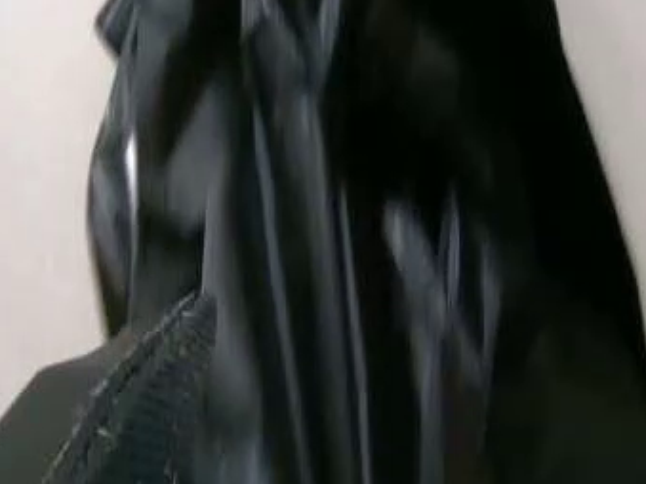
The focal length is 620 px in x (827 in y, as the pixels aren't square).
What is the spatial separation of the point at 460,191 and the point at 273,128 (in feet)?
0.29

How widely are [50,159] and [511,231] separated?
0.32 m

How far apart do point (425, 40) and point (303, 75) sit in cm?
5.8

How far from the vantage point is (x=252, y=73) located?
11.59 inches

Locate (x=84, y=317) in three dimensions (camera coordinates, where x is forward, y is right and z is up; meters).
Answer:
(0.472, -0.171, -0.042)

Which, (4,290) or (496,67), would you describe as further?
(4,290)

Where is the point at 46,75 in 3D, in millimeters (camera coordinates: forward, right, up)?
(440, -180, 81)

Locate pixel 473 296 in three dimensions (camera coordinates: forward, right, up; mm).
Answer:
(294, 73, -20)

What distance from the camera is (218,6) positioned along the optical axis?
0.30 meters

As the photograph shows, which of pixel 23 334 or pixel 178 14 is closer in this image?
pixel 178 14

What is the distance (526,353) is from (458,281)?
2.09 inches

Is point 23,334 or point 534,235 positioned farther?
point 23,334

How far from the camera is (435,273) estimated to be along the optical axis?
0.963ft

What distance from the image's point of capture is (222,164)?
0.30m

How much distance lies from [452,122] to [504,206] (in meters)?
0.04

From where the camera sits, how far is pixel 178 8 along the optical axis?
0.30 metres

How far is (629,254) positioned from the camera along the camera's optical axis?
314 mm

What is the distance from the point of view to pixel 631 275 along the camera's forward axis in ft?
1.03

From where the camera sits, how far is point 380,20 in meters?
0.28

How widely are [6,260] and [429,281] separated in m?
0.34

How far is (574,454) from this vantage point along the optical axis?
0.32m
